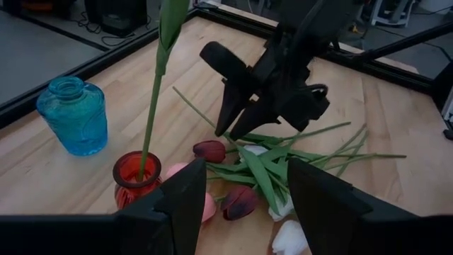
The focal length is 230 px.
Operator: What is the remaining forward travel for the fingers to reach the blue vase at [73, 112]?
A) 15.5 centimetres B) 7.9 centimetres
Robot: A
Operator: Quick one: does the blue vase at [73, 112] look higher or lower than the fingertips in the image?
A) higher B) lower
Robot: A
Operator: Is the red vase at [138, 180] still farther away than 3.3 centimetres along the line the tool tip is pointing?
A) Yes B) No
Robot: A
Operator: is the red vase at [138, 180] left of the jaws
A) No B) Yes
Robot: B
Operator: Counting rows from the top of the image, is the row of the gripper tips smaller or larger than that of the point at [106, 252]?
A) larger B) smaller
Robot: B
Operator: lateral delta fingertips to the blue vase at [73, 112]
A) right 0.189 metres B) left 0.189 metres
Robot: B
